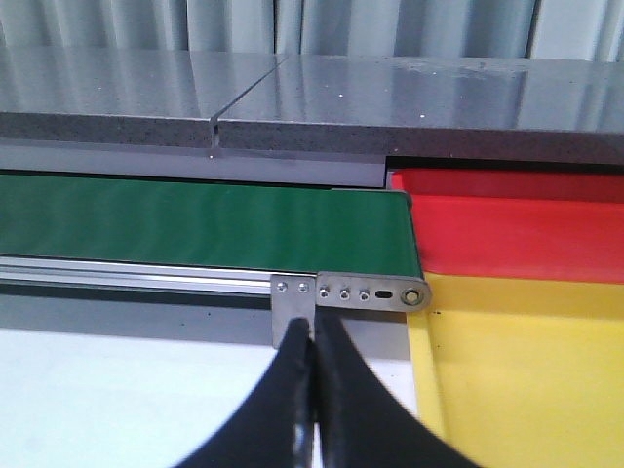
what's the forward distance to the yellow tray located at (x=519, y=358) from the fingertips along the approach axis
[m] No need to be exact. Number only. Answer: 0.21
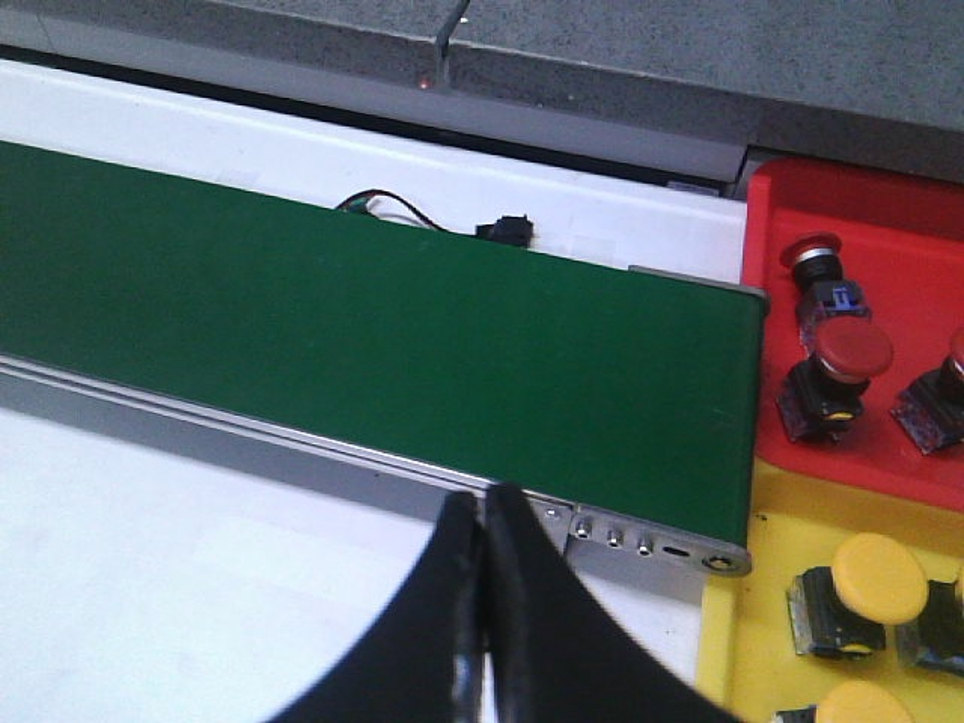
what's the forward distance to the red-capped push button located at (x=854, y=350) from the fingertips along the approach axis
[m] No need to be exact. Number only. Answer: 0.26
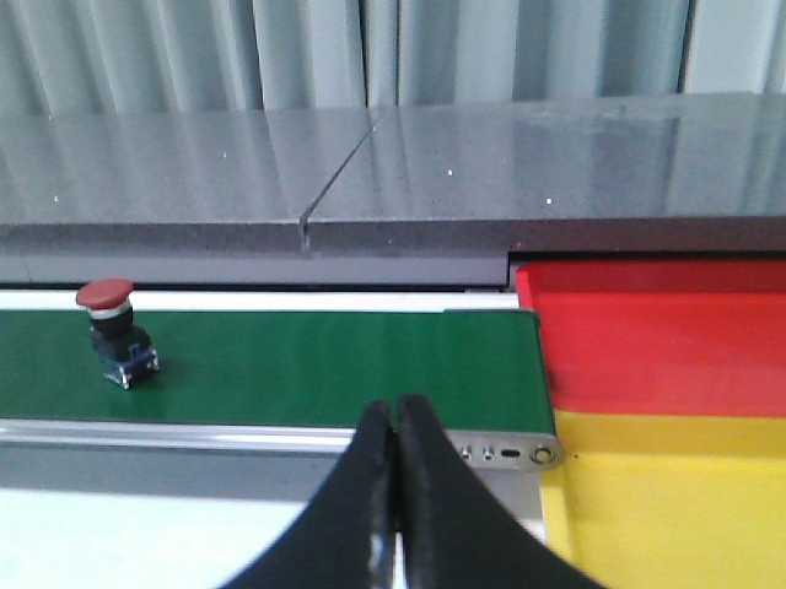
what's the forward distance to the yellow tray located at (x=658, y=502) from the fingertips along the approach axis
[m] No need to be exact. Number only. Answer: 0.23
